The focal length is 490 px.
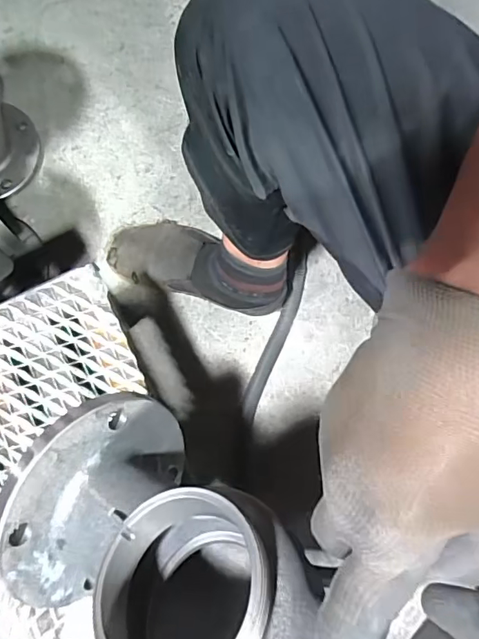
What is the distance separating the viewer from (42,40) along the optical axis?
770 mm

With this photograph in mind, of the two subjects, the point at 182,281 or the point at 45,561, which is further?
the point at 182,281

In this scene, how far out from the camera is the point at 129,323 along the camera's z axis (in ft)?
2.392

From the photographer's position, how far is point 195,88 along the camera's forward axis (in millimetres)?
328

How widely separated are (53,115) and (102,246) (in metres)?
0.241

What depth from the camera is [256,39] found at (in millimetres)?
277

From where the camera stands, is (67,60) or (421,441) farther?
(67,60)

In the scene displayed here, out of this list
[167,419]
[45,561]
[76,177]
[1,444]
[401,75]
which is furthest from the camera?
[76,177]

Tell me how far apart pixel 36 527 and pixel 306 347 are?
463mm

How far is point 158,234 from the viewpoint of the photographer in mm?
701

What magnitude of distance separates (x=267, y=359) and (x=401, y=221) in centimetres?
41.0

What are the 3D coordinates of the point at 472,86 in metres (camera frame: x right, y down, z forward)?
(0.148, -0.150, 0.315)

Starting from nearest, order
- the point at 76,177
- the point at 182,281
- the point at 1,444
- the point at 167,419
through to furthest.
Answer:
the point at 167,419
the point at 1,444
the point at 182,281
the point at 76,177

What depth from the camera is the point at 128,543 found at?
324mm

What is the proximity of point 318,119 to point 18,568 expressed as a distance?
0.380 meters

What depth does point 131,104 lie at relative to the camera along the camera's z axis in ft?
2.577

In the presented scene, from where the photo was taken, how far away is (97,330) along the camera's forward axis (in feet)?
1.722

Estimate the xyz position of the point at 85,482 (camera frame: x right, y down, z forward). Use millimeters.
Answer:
(-120, 124, 390)

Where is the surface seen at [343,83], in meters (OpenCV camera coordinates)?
(0.063, -0.144, 0.292)

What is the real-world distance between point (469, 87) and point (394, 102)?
0.174 ft

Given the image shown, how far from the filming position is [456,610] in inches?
9.84

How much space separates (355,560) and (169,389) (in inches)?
20.34

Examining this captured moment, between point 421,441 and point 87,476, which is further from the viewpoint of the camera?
point 87,476
